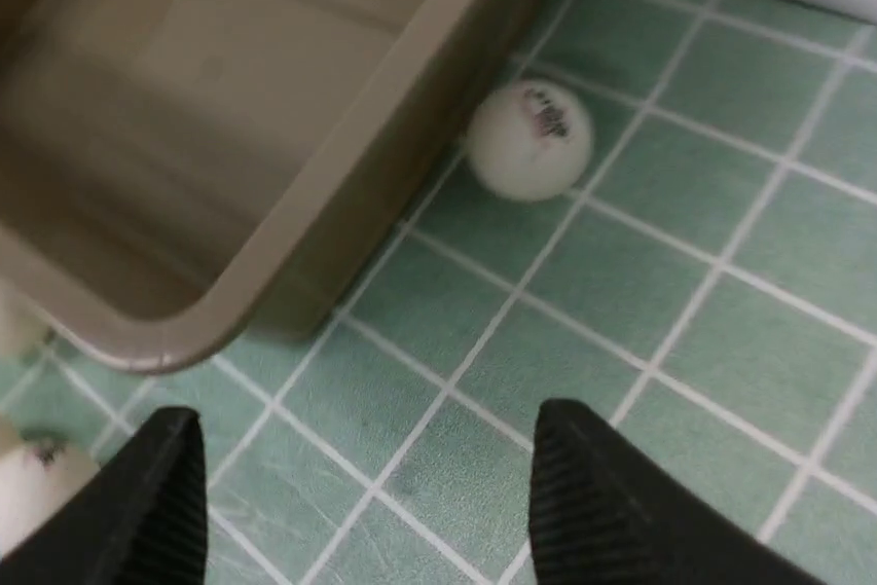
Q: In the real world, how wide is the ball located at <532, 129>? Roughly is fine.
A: 4 cm.
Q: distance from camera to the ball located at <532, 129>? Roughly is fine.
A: 29 cm.
